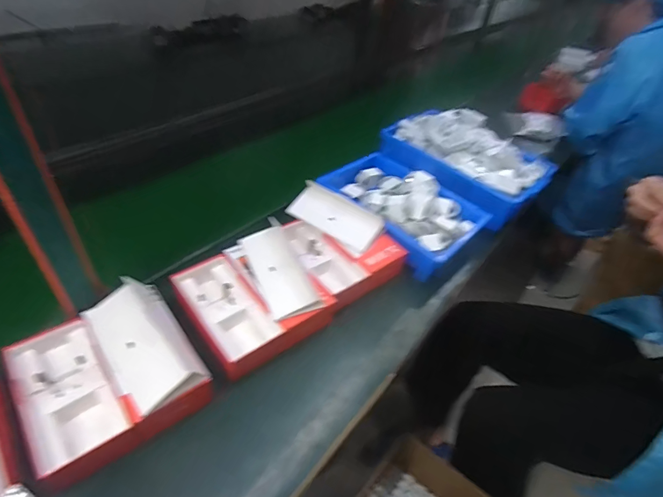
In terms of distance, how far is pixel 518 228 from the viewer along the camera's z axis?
1.867m

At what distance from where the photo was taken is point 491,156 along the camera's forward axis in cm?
88.1

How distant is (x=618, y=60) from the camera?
3.610 ft

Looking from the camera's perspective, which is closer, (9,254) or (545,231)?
(9,254)

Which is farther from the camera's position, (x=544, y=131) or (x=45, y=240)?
(x=544, y=131)

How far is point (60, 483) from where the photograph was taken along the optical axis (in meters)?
0.398

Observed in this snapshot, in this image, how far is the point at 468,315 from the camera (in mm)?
1147

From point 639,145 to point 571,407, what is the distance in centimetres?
85.4

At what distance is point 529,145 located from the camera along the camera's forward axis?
4.327ft

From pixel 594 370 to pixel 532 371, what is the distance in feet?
0.480

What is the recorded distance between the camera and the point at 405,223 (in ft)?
2.466

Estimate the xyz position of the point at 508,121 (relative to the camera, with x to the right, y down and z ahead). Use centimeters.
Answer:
(60.7, -43.7, 131.6)

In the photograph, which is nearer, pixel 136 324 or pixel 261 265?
pixel 136 324

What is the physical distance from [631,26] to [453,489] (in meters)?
1.424

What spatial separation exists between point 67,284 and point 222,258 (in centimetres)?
21.0

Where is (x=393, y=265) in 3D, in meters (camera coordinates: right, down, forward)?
(0.109, 0.030, 0.681)

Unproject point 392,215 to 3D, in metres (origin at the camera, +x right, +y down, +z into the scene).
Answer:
(0.120, -0.065, 0.759)

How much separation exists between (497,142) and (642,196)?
33.2 cm

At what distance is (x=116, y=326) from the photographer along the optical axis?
19.15 inches

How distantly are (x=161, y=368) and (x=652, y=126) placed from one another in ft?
4.820

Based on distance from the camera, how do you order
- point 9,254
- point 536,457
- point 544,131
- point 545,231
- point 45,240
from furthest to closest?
1. point 545,231
2. point 544,131
3. point 536,457
4. point 9,254
5. point 45,240

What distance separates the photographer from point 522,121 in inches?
51.86

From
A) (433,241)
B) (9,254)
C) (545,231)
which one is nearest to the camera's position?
(433,241)
